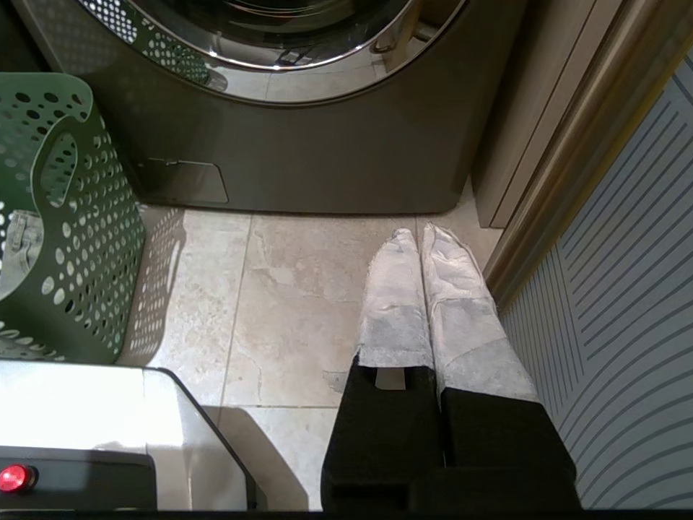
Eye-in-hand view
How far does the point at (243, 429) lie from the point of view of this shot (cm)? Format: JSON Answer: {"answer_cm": 75.4}
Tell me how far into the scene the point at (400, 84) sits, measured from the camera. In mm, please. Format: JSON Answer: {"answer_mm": 674}
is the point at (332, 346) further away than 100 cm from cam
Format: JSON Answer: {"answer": false}
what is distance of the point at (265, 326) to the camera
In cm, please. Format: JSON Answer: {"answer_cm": 84.6}
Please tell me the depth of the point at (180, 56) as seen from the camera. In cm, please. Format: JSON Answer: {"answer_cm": 64.5}
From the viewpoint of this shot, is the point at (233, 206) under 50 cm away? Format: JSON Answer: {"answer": false}
